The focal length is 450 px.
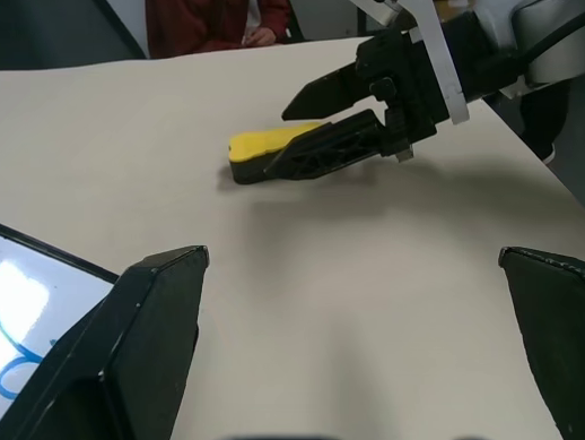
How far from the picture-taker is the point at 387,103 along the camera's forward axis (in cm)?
24.0

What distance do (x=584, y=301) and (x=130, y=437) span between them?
0.073 m

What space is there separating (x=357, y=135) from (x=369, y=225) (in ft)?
0.166

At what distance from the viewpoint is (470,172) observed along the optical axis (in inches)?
10.89

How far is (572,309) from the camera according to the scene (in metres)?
0.072

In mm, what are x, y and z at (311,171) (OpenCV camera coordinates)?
(11, -29, 265)

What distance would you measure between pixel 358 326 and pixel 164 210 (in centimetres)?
13.9

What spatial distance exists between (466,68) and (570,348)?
0.190 metres

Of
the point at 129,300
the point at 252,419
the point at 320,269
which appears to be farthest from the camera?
the point at 320,269

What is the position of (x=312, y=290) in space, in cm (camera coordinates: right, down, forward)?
(0.9, 3.3, 20.9)

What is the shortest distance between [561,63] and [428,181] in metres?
0.094

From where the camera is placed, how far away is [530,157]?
0.931ft

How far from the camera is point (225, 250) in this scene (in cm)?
23.4

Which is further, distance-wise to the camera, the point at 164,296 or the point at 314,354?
the point at 314,354

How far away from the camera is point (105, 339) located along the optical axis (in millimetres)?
63

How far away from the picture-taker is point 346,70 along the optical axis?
273 millimetres

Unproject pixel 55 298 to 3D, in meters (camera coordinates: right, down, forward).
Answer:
(-0.085, 0.028, 0.165)

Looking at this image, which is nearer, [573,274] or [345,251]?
[573,274]

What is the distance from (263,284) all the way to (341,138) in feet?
0.307

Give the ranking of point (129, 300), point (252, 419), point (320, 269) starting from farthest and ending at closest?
1. point (320, 269)
2. point (252, 419)
3. point (129, 300)

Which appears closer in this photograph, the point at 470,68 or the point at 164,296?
the point at 164,296

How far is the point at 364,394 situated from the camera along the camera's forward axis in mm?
166

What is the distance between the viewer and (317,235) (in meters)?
0.239
